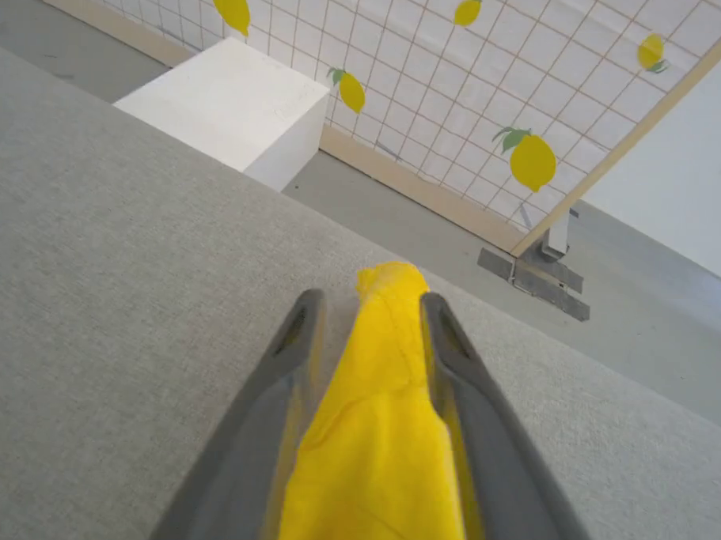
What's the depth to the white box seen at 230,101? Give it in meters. 0.610 m
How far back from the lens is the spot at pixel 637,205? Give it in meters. 0.779 m
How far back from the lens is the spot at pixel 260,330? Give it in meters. 0.199 m
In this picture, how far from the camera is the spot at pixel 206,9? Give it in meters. 0.677 m
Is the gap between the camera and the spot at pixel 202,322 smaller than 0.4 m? yes
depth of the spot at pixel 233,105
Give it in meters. 0.606 m
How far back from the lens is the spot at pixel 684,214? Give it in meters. 0.751 m
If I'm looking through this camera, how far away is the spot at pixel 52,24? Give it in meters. 0.808 m
